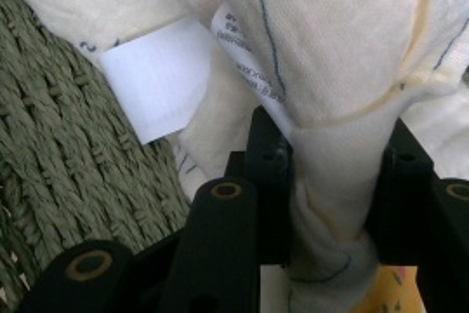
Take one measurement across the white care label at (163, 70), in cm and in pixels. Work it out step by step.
Actual size ≈ 2.4 cm
Edge pixels: (146, 35), (188, 119)
Size in pixels = √((188 - 146)² + (119 - 35)²) = 94 px
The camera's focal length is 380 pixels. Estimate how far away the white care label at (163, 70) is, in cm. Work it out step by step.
Depth = focal length × actual size / size in pixels = 380 × 2.4 / 94 = 9.7 cm
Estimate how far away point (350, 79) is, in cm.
7.3
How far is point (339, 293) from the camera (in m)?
0.085
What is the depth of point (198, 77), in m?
0.098
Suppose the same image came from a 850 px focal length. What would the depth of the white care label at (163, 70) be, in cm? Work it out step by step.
Depth = focal length × actual size / size in pixels = 850 × 2.4 / 94 = 21.7 cm
